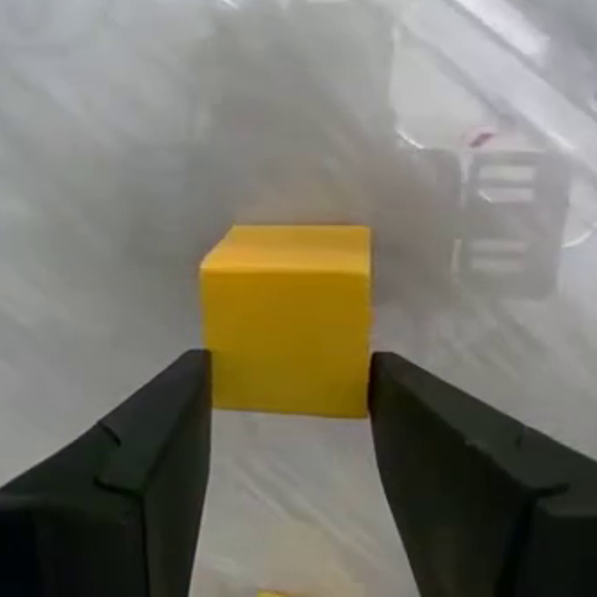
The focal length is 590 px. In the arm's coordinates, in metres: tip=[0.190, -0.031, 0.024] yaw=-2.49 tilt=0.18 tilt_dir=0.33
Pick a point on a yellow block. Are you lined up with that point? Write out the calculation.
Yellow block: pixel (286, 319)
Going straight down, the gripper lands at: (293, 373)
Gap right in the picture ≈ -0.001 m
Gap up in the picture ≈ 0.012 m
Picture right, in the arm's axes = (cos(yaw), sin(yaw)) = (cos(-2.49), sin(-2.49)) = (-0.795, -0.606)
Picture up, in the arm's axes = (-sin(yaw), cos(yaw)) = (0.606, -0.795)
Move = gap right × picture right + gap up × picture up = -0.001 × (-0.795, -0.606) + 0.012 × (0.606, -0.795) = (0.008, -0.009) m
New position = tip + move = (0.190, -0.031) + (0.008, -0.009) = (0.198, -0.040) m
Length of the move = √(0.008² + (-0.009)²) = 0.012 m
Lined up (within 0.02 m)? 0.012 < 0.02, so yes
